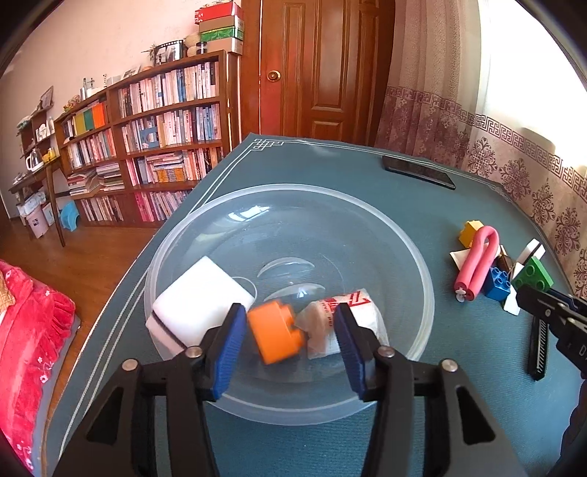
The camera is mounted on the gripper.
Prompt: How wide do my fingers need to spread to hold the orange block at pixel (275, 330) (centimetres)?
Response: 2.4

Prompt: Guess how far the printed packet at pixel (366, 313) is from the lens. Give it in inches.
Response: 5.0

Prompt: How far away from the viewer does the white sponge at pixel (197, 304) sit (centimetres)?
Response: 11.1

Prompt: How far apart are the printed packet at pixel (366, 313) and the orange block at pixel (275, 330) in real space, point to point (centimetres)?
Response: 5.5

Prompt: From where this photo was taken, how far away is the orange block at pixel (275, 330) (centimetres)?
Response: 11.5

